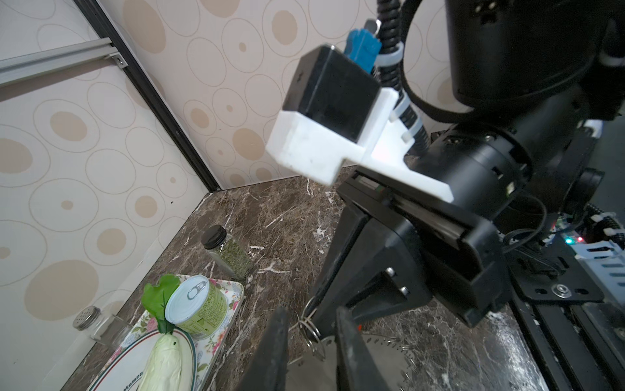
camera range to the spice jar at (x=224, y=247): 15 inches
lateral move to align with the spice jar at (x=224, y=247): 6 inches to the left
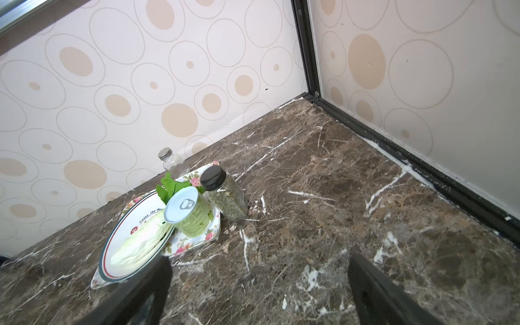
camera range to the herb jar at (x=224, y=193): 12 inches
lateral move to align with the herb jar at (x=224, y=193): 2 inches to the left
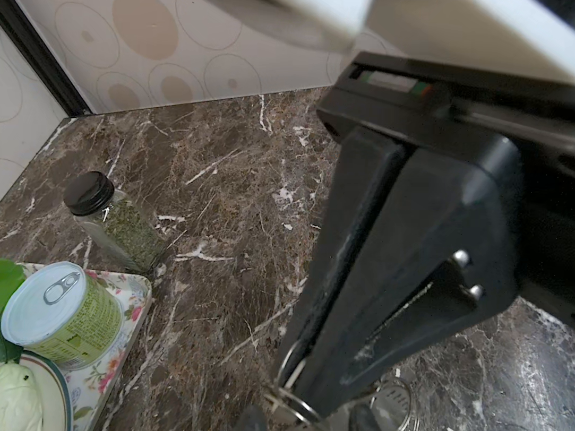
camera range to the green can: 12 inches
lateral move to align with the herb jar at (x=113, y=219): 7 inches to the left
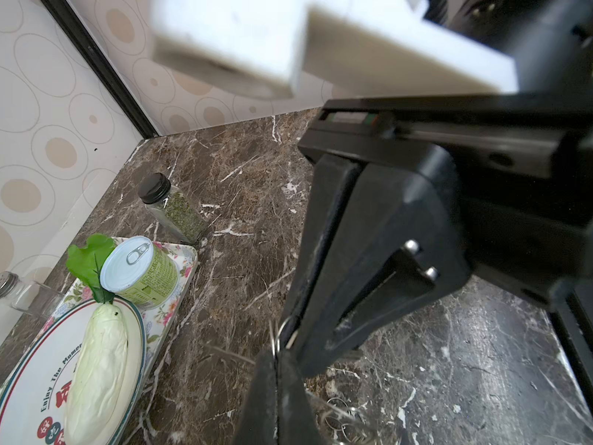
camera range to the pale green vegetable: 10 inches
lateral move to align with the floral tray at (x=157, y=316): 6 inches to the left
